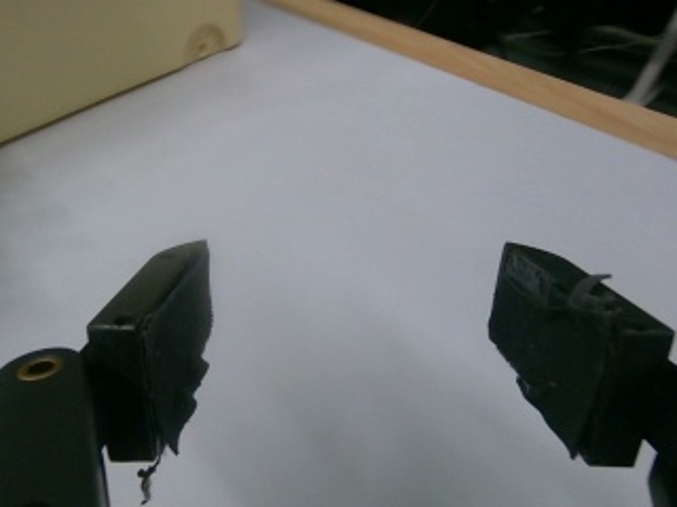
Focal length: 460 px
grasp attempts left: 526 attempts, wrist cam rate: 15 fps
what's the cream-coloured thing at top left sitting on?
It's sitting on the flat white surface.
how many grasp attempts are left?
526 attempts
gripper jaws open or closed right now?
The jaws are open, with a wide gap between them.
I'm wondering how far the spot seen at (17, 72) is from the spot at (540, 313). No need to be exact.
38 centimeters
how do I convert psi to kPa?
Multiply psi by about 6.895 to get kPa.
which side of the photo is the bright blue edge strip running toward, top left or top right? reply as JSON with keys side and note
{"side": "top right", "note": "the edge strip is light wood-coloured, not bright blue"}
